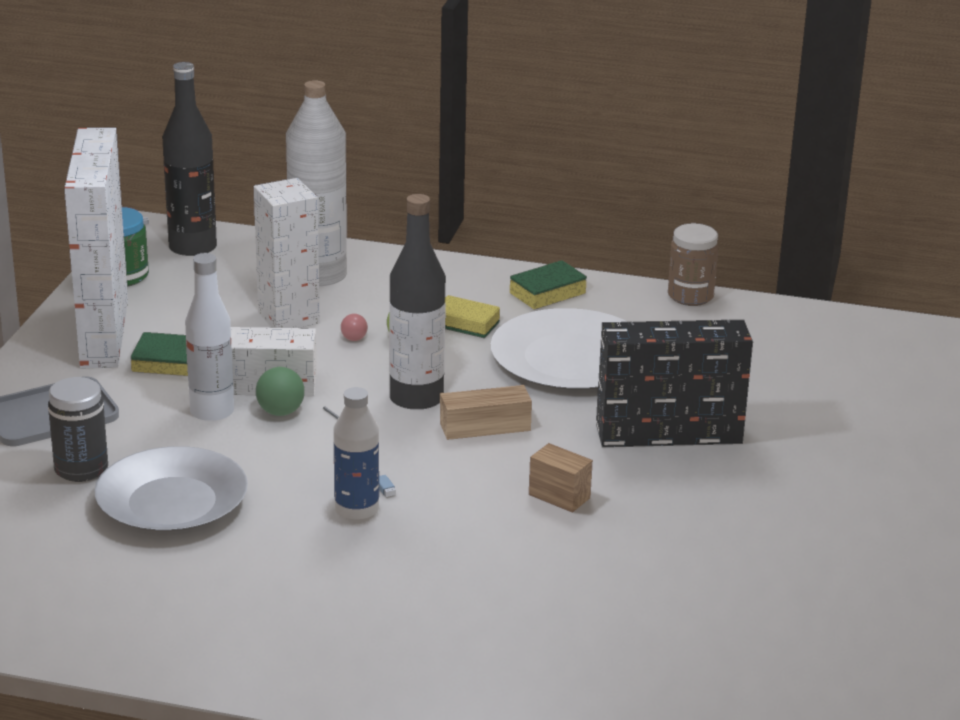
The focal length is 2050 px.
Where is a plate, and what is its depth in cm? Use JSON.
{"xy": [171, 487], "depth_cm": 262.9}
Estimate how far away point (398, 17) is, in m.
6.684
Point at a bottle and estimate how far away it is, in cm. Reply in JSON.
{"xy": [417, 315], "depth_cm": 274.5}
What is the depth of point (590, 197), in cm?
552.1
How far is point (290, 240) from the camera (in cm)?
293.5
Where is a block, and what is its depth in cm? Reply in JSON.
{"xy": [560, 477], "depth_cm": 259.4}
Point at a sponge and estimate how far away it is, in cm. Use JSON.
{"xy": [548, 284], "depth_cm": 308.3}
